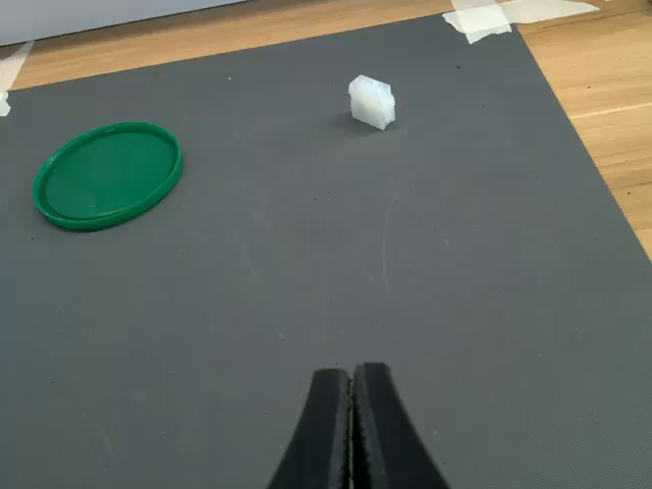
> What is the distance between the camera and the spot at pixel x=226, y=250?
22.3 centimetres
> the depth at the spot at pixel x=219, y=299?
20.5 centimetres
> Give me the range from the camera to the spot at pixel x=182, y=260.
21.5 centimetres
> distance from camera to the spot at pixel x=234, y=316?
20.0 centimetres
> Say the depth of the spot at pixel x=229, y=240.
22.6 centimetres
